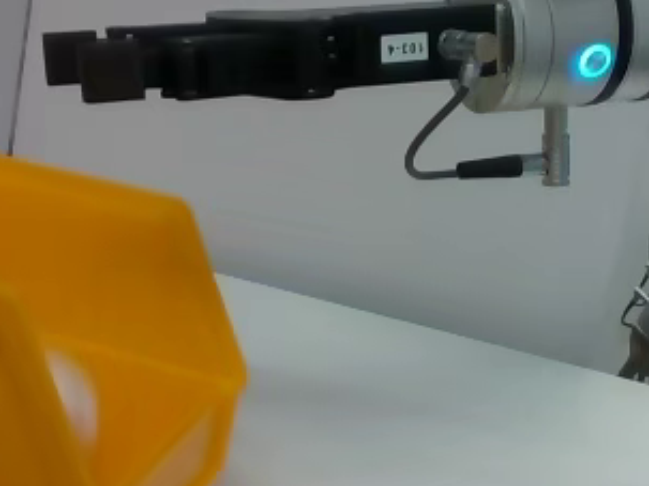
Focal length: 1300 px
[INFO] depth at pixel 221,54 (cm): 46.3
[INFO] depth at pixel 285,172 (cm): 85.0
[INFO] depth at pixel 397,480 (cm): 57.7
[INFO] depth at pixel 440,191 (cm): 83.1
